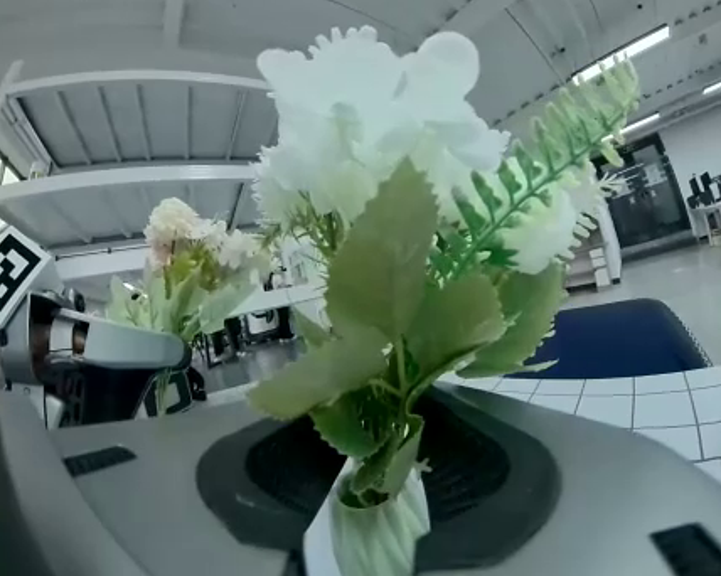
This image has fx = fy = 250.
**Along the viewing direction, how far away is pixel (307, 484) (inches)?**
Close to 3 in.

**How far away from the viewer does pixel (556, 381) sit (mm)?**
Around 339 mm.

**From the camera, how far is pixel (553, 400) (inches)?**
Close to 12 in.

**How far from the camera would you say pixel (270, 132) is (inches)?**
It's 46 in away.

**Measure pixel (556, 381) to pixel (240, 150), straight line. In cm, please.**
roughly 165 cm

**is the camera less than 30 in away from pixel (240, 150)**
No.

